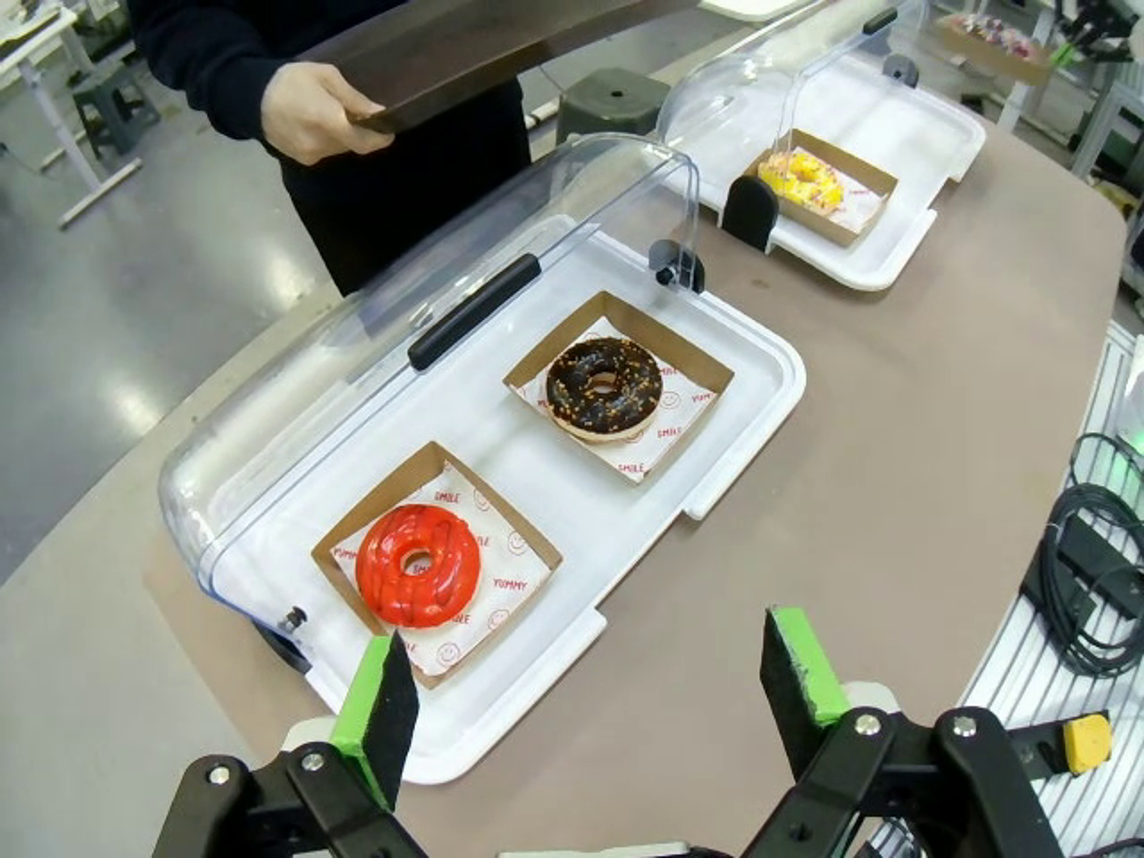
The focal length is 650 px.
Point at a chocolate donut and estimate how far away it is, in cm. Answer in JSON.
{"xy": [605, 383], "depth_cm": 51.4}
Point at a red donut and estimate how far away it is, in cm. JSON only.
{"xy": [422, 599], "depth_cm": 42.5}
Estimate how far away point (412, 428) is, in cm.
52.3
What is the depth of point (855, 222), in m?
0.632
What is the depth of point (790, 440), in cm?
51.6
